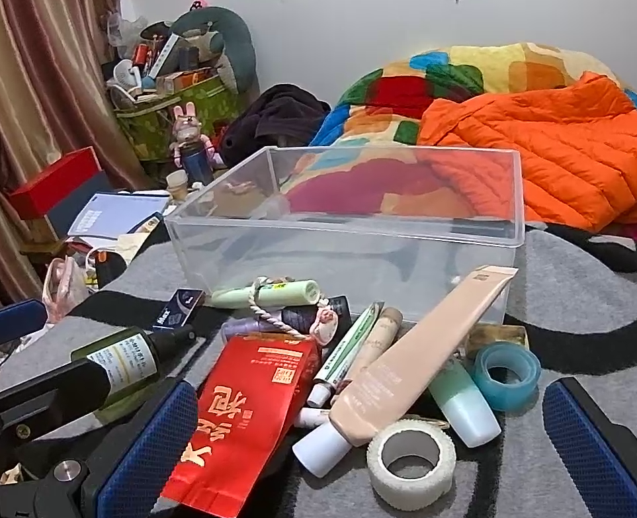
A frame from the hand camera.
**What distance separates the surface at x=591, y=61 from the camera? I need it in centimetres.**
From the lens, the surface at x=591, y=61 is about 75.6 centimetres away.

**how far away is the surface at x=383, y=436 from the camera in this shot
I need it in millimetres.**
The distance between the lens and the surface at x=383, y=436 is 169 millimetres.

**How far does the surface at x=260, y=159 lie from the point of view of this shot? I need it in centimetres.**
The distance between the lens and the surface at x=260, y=159 is 41.1 centimetres.

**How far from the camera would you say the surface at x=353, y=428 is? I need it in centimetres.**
Relative to the camera, the surface at x=353, y=428 sits at a depth of 18.0 centimetres.

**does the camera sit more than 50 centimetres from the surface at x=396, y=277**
no

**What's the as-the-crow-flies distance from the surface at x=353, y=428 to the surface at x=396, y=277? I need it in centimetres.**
The vector from the surface at x=353, y=428 to the surface at x=396, y=277 has a length of 10.5 centimetres.

